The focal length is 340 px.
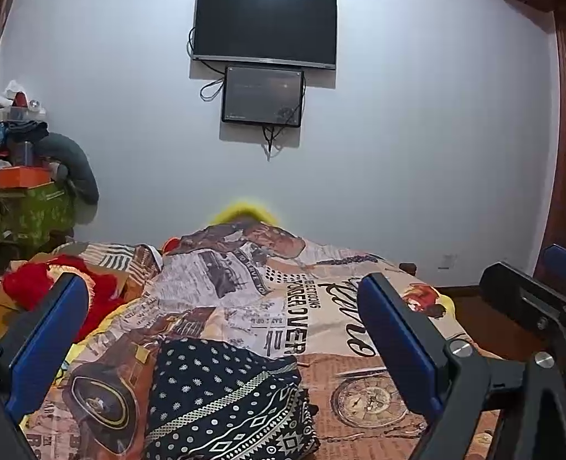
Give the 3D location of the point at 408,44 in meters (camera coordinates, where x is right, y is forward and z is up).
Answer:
(0.750, 1.605, 0.983)

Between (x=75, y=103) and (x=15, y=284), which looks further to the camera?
(x=75, y=103)

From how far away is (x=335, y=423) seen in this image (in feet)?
1.467

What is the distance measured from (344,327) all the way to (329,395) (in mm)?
191

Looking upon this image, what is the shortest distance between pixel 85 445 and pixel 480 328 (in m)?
1.998

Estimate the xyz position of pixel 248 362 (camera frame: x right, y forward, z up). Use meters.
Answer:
(-0.047, 0.514, -0.212)

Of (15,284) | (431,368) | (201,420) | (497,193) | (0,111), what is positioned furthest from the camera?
(497,193)

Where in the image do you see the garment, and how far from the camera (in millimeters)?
[227, 412], 398 millimeters

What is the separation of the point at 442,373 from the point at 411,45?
1973 mm

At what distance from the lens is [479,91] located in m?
1.708

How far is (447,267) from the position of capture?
6.691 feet

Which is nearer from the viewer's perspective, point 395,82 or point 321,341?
point 321,341

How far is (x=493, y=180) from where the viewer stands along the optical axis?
1885mm

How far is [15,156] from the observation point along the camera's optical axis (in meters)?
1.236

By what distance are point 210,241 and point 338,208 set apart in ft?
3.292

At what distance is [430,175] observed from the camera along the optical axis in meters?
1.840

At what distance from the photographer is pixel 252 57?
152.0 cm

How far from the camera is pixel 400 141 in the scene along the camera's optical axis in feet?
5.794
